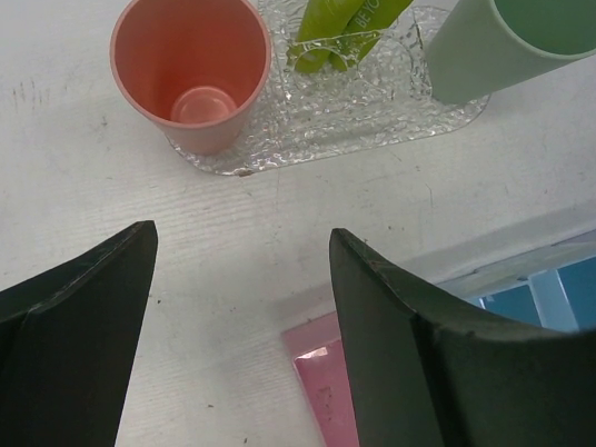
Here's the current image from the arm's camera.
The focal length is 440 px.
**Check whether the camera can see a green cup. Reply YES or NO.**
YES

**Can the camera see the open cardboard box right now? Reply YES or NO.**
NO

